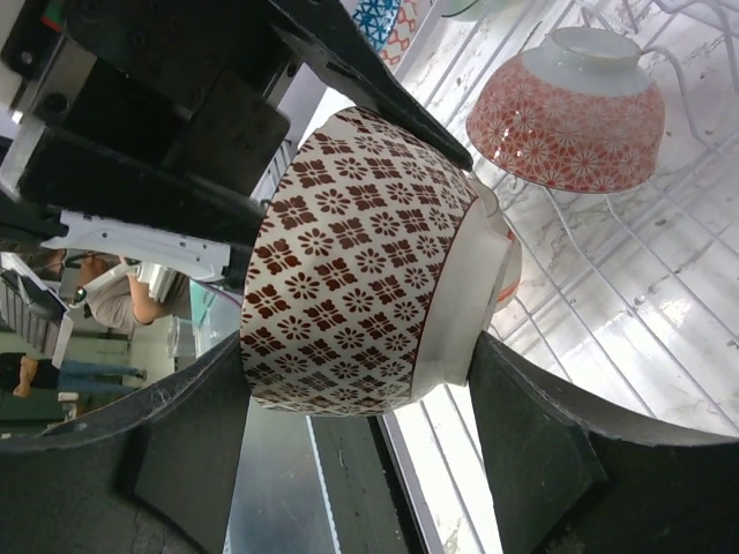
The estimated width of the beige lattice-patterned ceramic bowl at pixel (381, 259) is 3 inches.
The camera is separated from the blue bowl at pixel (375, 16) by 22 inches.
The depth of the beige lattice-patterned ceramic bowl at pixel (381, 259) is 5 inches.
